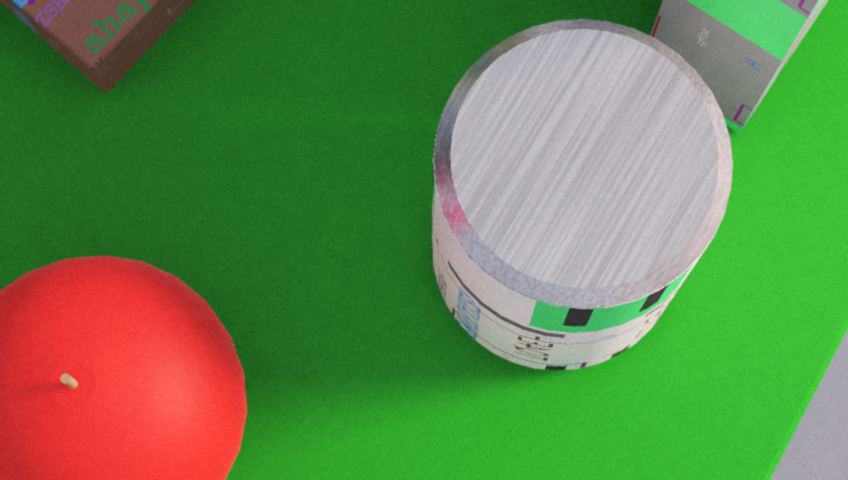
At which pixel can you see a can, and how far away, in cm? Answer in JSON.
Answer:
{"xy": [574, 190], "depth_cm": 46.4}

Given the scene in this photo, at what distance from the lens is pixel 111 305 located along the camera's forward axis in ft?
1.64

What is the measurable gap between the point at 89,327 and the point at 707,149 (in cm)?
16.5

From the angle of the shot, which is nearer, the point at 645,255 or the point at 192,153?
the point at 645,255

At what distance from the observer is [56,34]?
561 mm

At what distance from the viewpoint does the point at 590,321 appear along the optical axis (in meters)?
0.48

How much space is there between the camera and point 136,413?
0.49 metres

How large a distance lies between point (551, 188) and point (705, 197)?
0.124 ft

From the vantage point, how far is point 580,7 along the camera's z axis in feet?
1.94

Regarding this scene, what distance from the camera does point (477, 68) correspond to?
473 millimetres

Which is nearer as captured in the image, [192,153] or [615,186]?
[615,186]

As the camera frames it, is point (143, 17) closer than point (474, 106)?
No

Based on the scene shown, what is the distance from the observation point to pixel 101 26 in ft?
1.84

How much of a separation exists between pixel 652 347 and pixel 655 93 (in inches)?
4.71

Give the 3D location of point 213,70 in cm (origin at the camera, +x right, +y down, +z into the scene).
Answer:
(-6.5, -5.2, 58.6)

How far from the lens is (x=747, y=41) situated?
513mm

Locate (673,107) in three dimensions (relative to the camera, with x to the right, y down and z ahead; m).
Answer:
(0.062, -0.033, 0.469)

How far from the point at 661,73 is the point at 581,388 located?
127 mm
